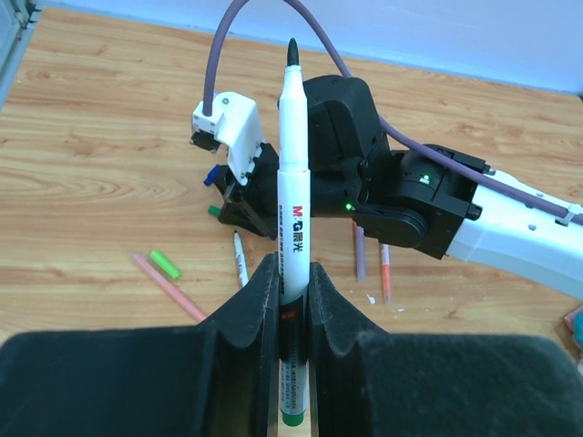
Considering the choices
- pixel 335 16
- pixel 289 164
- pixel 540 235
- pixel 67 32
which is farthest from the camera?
pixel 335 16

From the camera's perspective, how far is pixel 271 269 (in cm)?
12.6

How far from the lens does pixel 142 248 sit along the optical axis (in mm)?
421

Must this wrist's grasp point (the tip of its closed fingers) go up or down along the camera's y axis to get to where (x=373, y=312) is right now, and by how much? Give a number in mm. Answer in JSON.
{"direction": "down", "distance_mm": 97}

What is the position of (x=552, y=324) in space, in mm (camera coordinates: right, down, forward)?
(370, 149, 509)

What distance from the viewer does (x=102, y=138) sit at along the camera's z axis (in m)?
0.48

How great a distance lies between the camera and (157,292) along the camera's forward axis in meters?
0.40

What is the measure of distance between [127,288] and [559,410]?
42.7 centimetres

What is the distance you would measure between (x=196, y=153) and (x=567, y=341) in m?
0.59

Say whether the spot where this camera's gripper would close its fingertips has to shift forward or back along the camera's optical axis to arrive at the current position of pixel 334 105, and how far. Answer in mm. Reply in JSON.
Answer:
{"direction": "forward", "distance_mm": 102}

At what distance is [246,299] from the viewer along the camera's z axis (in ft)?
0.32

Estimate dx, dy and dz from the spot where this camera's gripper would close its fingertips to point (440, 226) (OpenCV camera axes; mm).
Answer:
(107, -15, 113)

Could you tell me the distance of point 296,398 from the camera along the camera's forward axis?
12.4cm

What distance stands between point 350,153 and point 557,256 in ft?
0.53

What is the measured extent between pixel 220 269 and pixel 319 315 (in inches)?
14.17

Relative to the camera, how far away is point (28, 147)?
0.45 meters

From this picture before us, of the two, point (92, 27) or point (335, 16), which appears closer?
point (92, 27)

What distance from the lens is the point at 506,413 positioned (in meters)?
0.03

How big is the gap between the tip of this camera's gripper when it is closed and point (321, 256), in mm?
326

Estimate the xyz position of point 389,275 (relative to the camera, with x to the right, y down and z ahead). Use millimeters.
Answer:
(125, 73, 483)

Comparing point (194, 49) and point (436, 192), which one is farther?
point (194, 49)

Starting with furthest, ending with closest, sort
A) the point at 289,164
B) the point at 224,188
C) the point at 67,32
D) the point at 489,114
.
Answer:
the point at 489,114, the point at 67,32, the point at 224,188, the point at 289,164

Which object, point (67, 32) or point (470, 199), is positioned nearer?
point (470, 199)

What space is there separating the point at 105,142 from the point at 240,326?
1.588 feet

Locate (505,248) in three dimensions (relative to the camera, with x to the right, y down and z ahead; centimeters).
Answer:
(15.0, 2.0, 25.4)

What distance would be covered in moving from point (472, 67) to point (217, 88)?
0.56 metres

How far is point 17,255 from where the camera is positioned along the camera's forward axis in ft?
1.26
